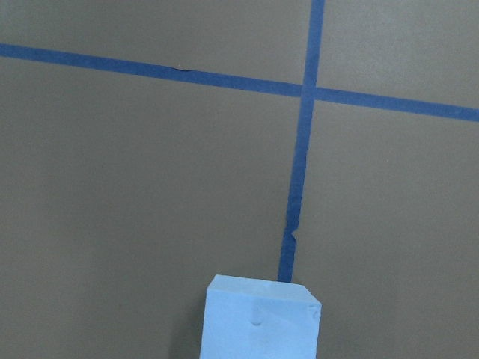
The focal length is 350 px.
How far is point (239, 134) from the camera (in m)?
0.250
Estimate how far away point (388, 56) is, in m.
0.257
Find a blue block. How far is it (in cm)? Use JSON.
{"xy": [257, 318], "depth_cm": 17.3}
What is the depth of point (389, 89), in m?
0.253
